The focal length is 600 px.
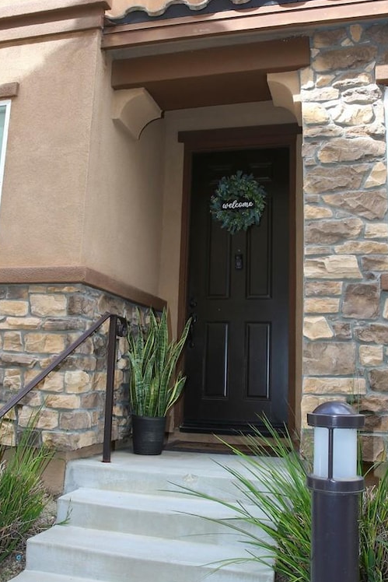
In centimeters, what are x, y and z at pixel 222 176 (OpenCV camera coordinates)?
(27, -108, 557)

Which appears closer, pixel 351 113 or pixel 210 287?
pixel 351 113

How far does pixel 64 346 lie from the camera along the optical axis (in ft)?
12.9

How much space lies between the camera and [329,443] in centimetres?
206

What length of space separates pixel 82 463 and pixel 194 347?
178 cm

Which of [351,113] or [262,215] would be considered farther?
[262,215]

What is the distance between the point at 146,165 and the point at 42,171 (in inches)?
47.6

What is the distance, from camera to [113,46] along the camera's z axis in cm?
429

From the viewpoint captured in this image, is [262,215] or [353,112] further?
[262,215]

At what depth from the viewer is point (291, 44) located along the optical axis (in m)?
4.12

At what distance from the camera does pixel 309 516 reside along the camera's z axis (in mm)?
2726

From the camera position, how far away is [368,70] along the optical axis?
395 cm

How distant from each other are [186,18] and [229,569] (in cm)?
345

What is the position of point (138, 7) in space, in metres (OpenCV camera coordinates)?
(-0.40, -2.04, 4.22)

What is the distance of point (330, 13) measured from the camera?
153 inches

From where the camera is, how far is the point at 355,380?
3673 mm

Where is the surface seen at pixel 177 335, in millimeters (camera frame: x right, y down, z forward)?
(-146, 396, 5352)

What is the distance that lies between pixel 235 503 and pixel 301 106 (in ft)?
8.57

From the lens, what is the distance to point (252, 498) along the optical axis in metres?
3.21

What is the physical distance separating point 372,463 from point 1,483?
212 cm

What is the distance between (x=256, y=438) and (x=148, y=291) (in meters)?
1.52
